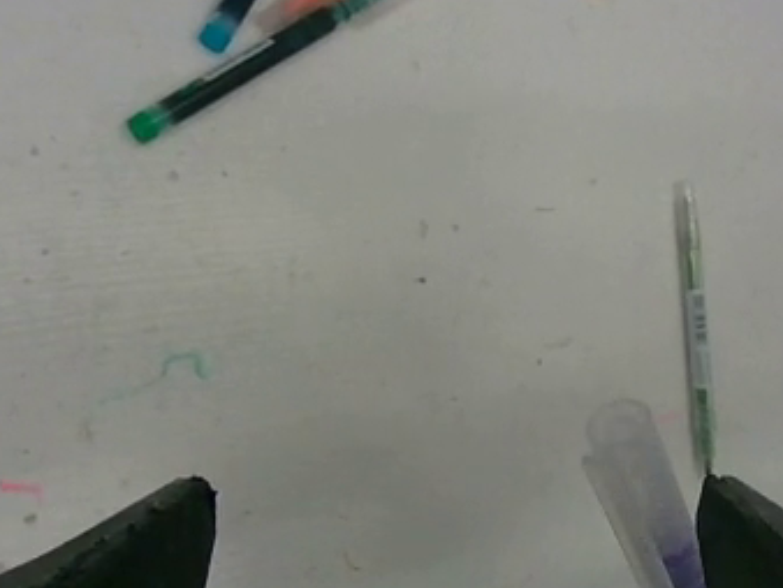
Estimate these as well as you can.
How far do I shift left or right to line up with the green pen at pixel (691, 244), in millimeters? That's 95 mm right.
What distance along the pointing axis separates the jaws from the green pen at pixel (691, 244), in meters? Approx. 0.249 m.
